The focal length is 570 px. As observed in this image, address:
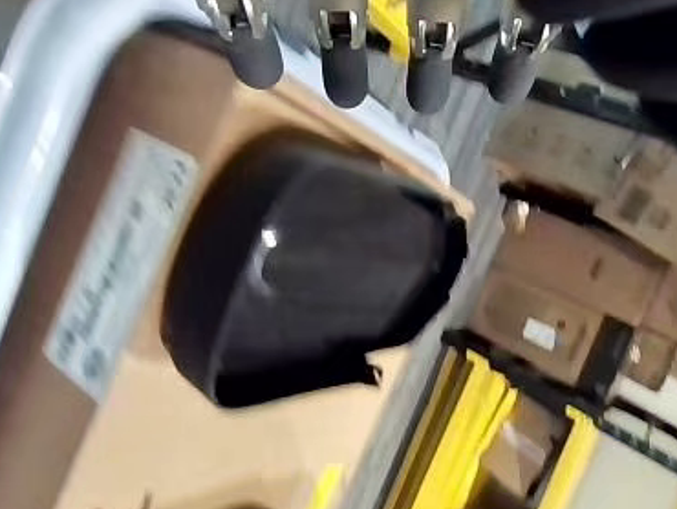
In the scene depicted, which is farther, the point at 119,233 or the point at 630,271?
the point at 630,271

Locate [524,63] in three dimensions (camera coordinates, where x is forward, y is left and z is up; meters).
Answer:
(0.133, -0.045, 0.047)

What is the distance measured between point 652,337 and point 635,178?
0.629 m

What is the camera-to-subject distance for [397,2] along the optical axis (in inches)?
31.18

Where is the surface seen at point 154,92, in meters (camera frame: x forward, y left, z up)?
(0.303, 0.092, 0.083)

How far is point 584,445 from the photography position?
1.724 metres

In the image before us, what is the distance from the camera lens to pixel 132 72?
30.9 centimetres

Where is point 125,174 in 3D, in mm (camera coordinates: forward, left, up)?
(303, 105, 40)

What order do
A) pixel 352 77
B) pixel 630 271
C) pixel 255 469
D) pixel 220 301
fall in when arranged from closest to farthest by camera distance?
pixel 352 77 → pixel 220 301 → pixel 255 469 → pixel 630 271

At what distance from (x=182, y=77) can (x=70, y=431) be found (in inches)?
7.14

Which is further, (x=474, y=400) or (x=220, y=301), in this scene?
(x=474, y=400)

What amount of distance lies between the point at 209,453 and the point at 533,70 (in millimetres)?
297

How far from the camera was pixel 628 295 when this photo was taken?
1.679 m

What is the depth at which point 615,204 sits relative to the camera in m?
1.325

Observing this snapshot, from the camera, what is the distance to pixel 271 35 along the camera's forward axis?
14.7 centimetres

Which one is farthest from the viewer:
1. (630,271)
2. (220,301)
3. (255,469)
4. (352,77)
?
(630,271)

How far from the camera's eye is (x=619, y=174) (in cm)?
132.1

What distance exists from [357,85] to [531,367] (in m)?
1.772

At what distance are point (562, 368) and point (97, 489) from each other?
5.601 ft

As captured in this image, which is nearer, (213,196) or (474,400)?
(213,196)

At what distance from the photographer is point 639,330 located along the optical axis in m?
1.666

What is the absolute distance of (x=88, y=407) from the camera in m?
0.298

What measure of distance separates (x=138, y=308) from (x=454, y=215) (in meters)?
0.260
